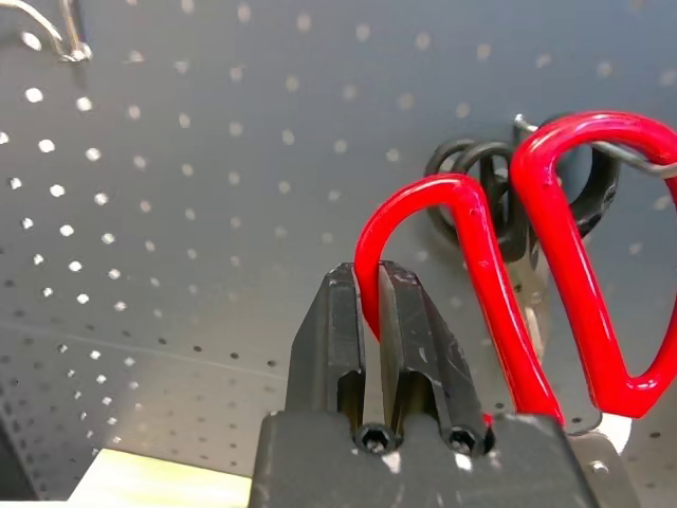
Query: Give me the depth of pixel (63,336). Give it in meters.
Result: Roughly 0.274 m from the viewpoint.
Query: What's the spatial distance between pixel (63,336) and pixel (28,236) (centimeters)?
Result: About 7.5 cm, straight-line.
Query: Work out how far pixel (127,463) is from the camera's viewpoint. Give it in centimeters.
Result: About 33.2 cm.
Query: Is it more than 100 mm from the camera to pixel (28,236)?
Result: yes
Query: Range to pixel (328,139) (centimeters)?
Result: Roughly 18.5 cm from the viewpoint.
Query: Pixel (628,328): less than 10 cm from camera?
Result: no
